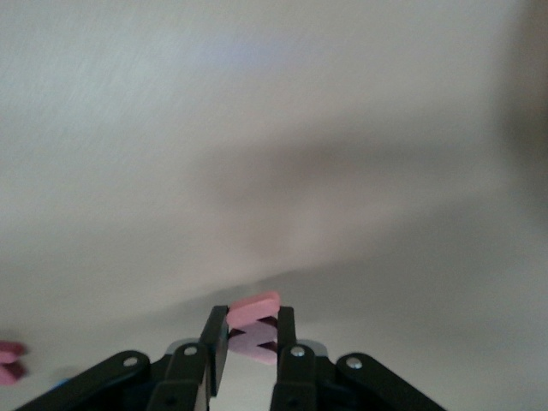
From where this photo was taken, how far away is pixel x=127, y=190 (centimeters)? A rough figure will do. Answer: 17 cm
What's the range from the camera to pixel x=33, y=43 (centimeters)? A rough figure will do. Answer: 15 cm
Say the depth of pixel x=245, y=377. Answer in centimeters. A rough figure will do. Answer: 20 cm
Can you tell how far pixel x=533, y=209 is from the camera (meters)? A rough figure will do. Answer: 0.18 m
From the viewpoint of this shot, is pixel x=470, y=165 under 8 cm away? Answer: no
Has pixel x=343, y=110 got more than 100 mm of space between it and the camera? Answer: yes
